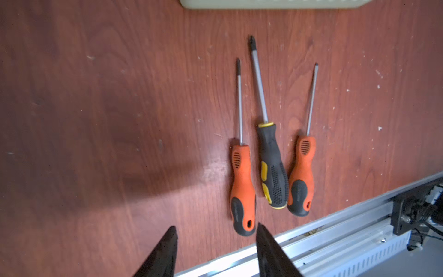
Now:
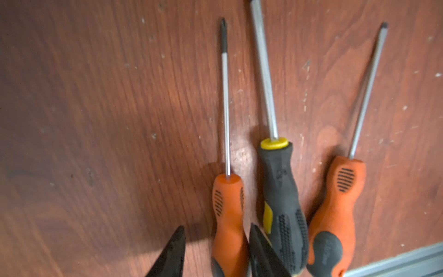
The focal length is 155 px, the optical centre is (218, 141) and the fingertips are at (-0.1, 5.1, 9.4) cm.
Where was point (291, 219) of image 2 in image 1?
[277, 167]
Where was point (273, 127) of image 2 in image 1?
[265, 115]
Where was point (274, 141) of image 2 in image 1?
[265, 123]
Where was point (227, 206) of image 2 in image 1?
[242, 160]
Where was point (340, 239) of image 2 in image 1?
[305, 182]
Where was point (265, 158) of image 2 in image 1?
[261, 132]
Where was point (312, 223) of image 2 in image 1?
[290, 177]
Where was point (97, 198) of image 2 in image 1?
[162, 160]
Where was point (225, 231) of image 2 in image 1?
[241, 177]
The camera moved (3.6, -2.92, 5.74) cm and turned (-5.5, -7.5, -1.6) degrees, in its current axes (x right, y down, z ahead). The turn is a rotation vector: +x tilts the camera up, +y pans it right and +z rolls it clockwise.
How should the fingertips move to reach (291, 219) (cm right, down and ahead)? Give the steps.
Same point in image 1: (277, 167)
Lens distortion: small
With the camera's turn undone = (277, 167) rotated by (5.5, 7.5, 1.6) degrees = (300, 155)
Disparity in y = 155 − 219 = -64 px
Pixels from centre = 155 − 141 = 14 px
Depth = (focal length × move down − pixels from centre × move ahead) / disparity = (155 × (-2.92) − 14 × 5.74) / (-64) = (-452.6 − 80.36) / (-64) = -532.96 / (-64) = 8.3 cm
Right of the camera ≈ 3.9 cm
Down from the camera ≈ 3.9 cm
From the fingertips = (right, down, depth) − fingertips = (3.9, 3.9, 8.3) − (-0.1, 5.1, 9.4) = (4.0, -1.2, -1.1) cm
Between the fingers? maybe
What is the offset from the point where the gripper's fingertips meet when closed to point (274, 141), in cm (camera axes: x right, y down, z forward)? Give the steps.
Same point in image 1: (265, 123)
Lens distortion: small
With the camera's turn undone = (265, 123) rotated by (5.5, 7.5, 1.6) degrees = (290, 108)
Disparity in y = 108 − 141 = -33 px
Pixels from centre = 108 − 141 = -33 px
Depth = (focal length × move down − pixels from centre × move ahead) / disparity = (155 × (-2.92) − (-33) × 5.74) / (-33) = (-452.6 − (-189.42)) / (-33) = -263.18 / (-33) = 8.0 cm
Right of the camera = (x − centre x) × depth / focal length = (274 − 218) × 8.0 / 155 = 2.9 cm
Down from the camera = (y − centre y) × depth / focal length = (141 − 141) × 8.0 / 155 = 0.0 cm
From the fingertips = (right, down, depth) − fingertips = (2.9, 0.0, 8.0) − (-0.1, 5.1, 9.4) = (3.0, -5.1, -1.4) cm
Between the fingers? no
